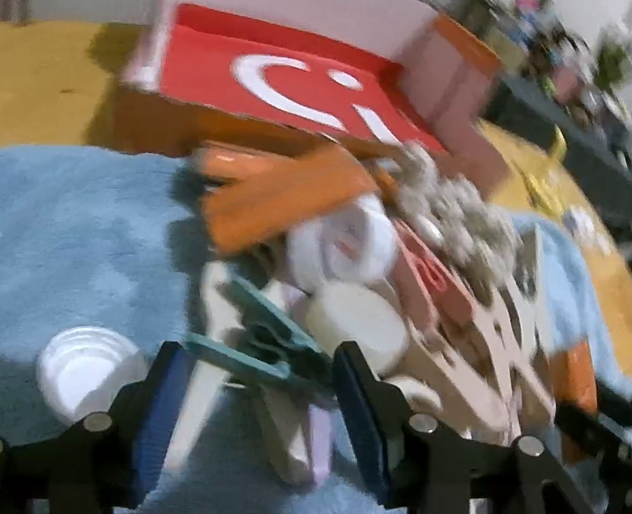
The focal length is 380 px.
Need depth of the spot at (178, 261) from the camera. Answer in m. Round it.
0.16 metres
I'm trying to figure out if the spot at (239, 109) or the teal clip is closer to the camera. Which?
the teal clip
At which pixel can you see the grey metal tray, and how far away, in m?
not in frame
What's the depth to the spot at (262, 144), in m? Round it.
0.19 metres
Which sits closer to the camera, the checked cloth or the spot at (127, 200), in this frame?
not in the image
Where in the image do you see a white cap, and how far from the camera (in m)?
(87, 373), 0.11 metres
